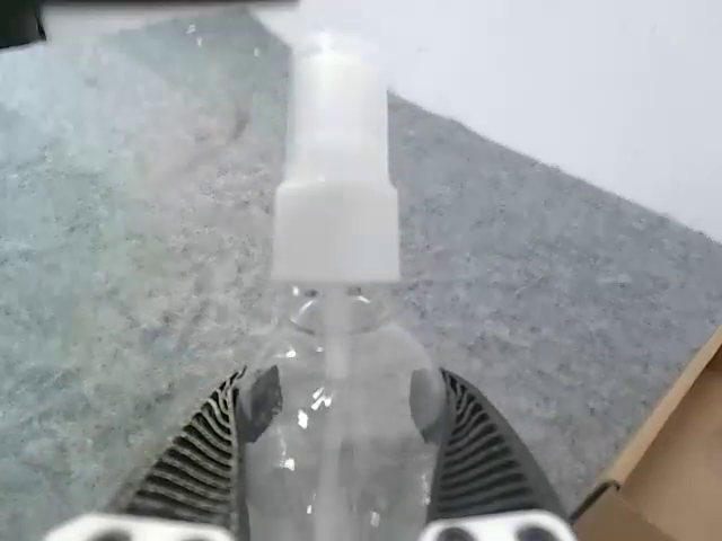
Q: Check which of the bottle at <340, 418> and the surface at <140, 265> is farther from the camera. Reply in plain English.
A: When the bottle at <340, 418> and the surface at <140, 265> are compared by camera distance, the farther is the surface at <140, 265>.
Q: Guess how far the surface at <509, 52> is from the lens. In cm, please. Round it. Reply in plain English.
A: The surface at <509, 52> sits 41 centimetres from the camera.
Q: Which is farther out, the surface at <104, 186> or the surface at <509, 33>? Reply in plain English.
A: Between the surface at <509, 33> and the surface at <104, 186>, the one that lies farther from the camera is the surface at <509, 33>.
Q: How far off is the surface at <539, 510> from whoever took this picture in cm? Round it. Reply in plain English.
A: From the look of it, the surface at <539, 510> is 8 centimetres from the camera.
Q: Given the surface at <323, 292> and the surface at <87, 179>, return the one farther from the camera. Reply in plain English.
A: Of the pair the surface at <323, 292> and the surface at <87, 179>, the one farther out is the surface at <87, 179>.
